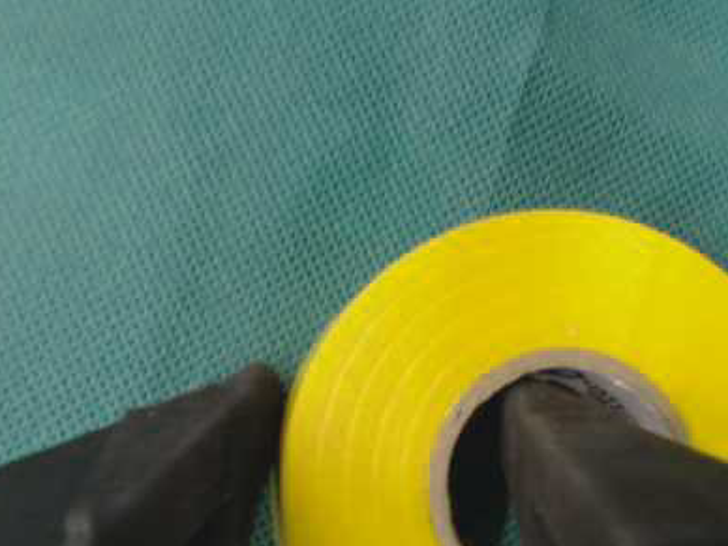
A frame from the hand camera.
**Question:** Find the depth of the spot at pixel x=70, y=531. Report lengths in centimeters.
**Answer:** Around 9.3 cm

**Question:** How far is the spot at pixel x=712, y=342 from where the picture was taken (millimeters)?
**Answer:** Around 159 mm

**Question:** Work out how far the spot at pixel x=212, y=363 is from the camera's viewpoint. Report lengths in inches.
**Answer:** Around 6.6 in

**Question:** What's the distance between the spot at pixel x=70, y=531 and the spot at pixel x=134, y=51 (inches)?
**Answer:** Around 3.8 in

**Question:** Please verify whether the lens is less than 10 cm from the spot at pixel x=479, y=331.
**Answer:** No

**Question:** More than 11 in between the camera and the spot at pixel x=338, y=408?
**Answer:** No

